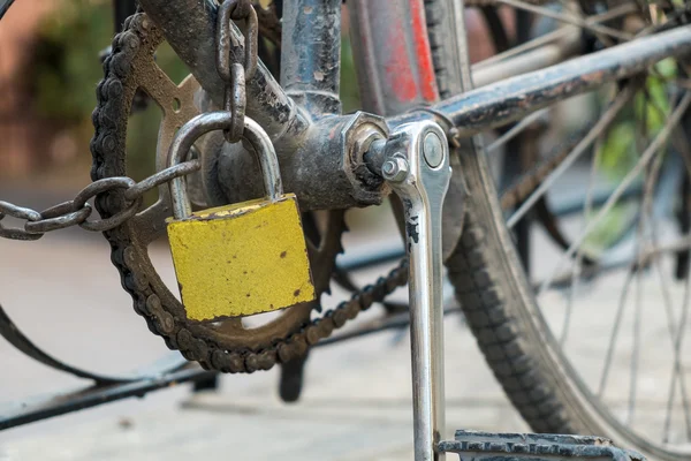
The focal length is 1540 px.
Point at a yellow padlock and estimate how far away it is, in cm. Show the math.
Pixel: (236, 239)
Edges: (211, 112), (252, 312)
Span in pixels = √((252 − 211)² + (312 − 112)²) = 204 px
True span ≈ 10.2 cm
Distance from the camera = focal length × true span ÷ span in pixels = 1540 × 10.2 ÷ 204 = 77.0 cm
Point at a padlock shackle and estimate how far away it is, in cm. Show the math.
Pixel: (214, 126)
Edges: (168, 160), (274, 151)
Span in pixels = √((274 − 168)² + (160 − 151)²) = 106 px
True span ≈ 5.4 cm
Distance from the camera = focal length × true span ÷ span in pixels = 1540 × 5.4 ÷ 106 = 78.5 cm
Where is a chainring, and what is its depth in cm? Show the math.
Pixel: (150, 227)
Edges: (105, 61), (285, 359)
Span in pixels = √((285 − 105)² + (359 − 61)²) = 348 px
True span ≈ 19.0 cm
Distance from the camera = focal length × true span ÷ span in pixels = 1540 × 19.0 ÷ 348 = 84.1 cm
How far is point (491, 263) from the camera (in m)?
0.996
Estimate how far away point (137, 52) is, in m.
0.822
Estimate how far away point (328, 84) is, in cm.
88.9
